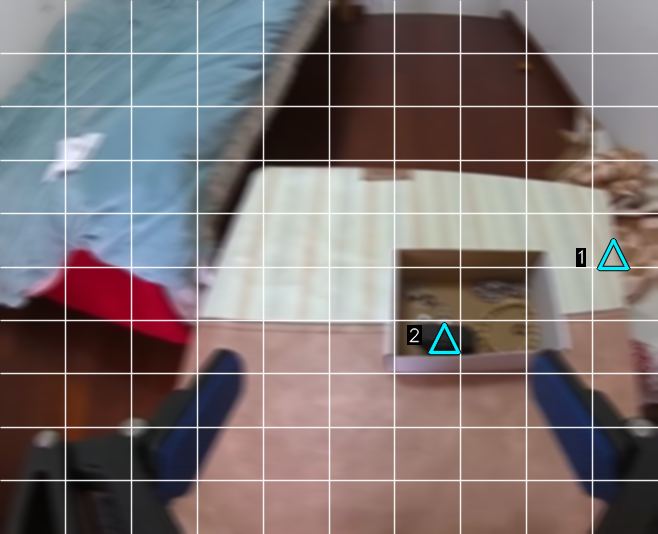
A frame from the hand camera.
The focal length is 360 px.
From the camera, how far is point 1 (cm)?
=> 40
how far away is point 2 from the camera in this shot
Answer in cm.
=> 34
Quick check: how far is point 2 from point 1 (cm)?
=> 32
